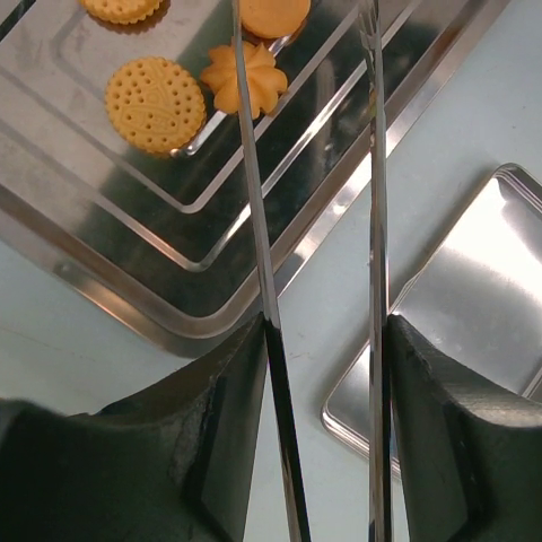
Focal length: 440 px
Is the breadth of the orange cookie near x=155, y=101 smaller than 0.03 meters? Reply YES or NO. NO
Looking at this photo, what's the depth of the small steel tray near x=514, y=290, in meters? I'd say 0.280 meters.
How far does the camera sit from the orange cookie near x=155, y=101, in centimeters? Maybe 22.5 centimeters.
